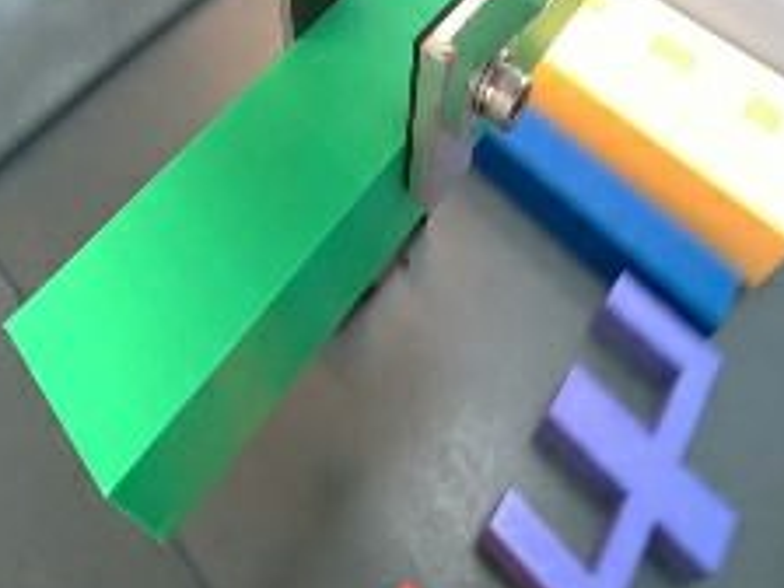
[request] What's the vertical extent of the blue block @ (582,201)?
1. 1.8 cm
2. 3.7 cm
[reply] 2
